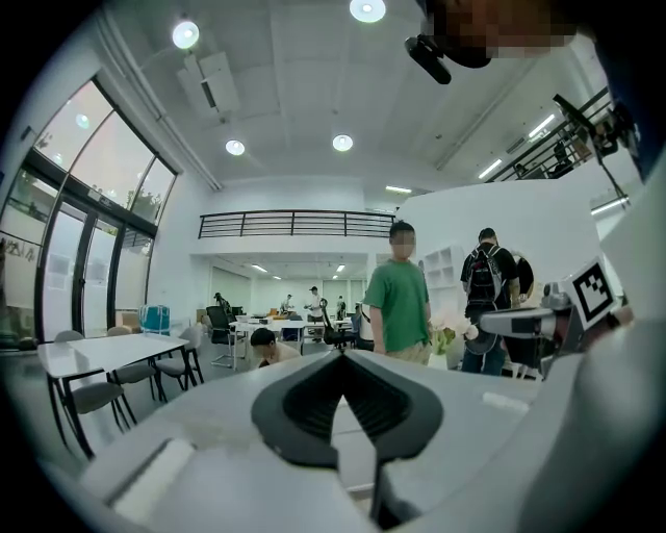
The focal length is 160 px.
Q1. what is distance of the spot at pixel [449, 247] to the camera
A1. Close to 2.166 meters.

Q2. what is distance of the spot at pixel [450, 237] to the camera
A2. Close to 2.256 meters.

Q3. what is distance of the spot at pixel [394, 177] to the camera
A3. Close to 4.354 meters.

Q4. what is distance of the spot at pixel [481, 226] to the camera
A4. Close to 1.671 meters.

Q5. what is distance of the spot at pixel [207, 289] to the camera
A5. Close to 4.156 meters.

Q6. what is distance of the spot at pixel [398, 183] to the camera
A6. Close to 4.425 meters.

